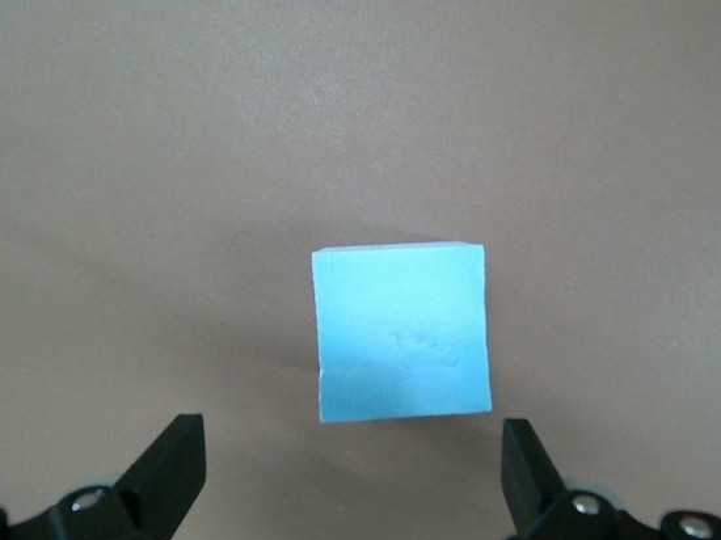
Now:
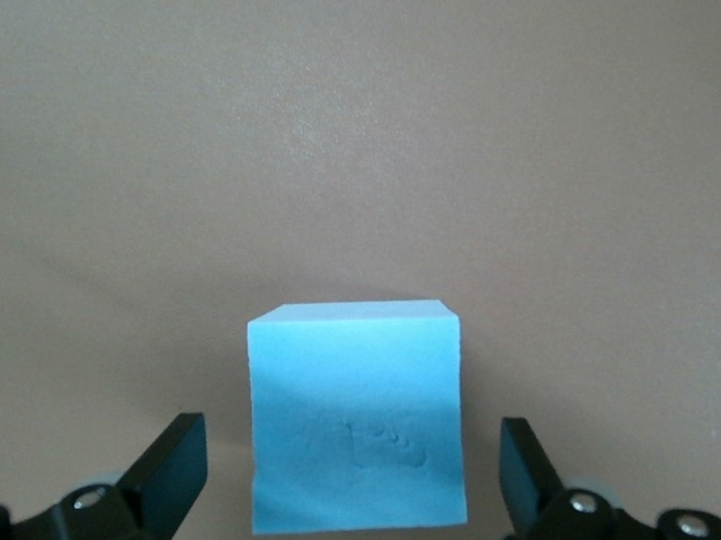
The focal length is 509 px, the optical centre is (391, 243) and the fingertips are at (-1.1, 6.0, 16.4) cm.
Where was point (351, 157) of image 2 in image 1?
[368, 106]
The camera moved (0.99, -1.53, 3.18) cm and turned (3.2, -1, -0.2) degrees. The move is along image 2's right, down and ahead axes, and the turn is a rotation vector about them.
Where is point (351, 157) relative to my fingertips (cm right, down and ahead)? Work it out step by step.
Match in image 1: (368, 106)
Lens distortion: small
With the camera's turn undone = (368, 106) rotated by (-3.2, 1, 0.2) degrees = (378, 136)
Disparity in x = 378 - 351 = 27 px
Pixels from centre = 378 - 391 = -13 px
Depth = (focal length × move right - pixels from centre × move ahead) / disparity = (509 × 0.99 - (-13) × 3.18) / 27 = (503.91 - (-41.34)) / 27 = 545.25 / 27 = 20.2 cm
Right of the camera = (x - centre x) × depth / focal length = (351 - 391) × 20.2 / 509 = -1.6 cm
Down from the camera = (y - centre y) × depth / focal length = (157 - 243) × 20.2 / 509 = -3.4 cm
From the fingertips = (right, down, depth) - fingertips = (-1.6, -3.4, 20.2) - (-1.1, 6.0, 16.4) = (-0.5, -9.4, 3.8) cm
Is that point where the fingertips would close? no
